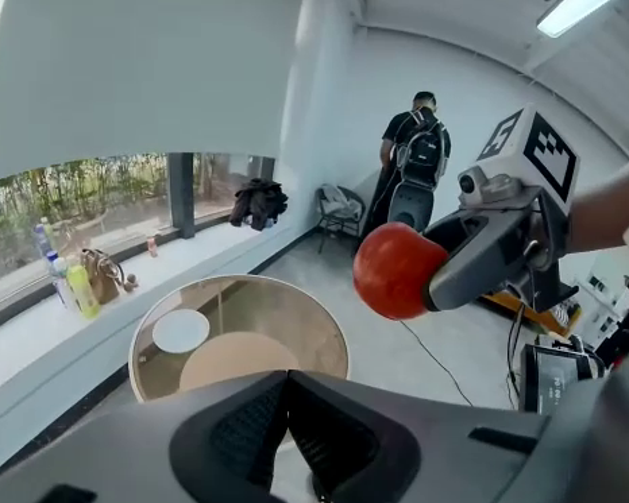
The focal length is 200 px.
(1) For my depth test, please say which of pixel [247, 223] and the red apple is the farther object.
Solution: Pixel [247, 223] is deeper.
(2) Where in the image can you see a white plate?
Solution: [181, 331]
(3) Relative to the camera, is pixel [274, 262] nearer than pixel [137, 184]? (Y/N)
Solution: N.
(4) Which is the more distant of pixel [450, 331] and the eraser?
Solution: I can't see the eraser here.
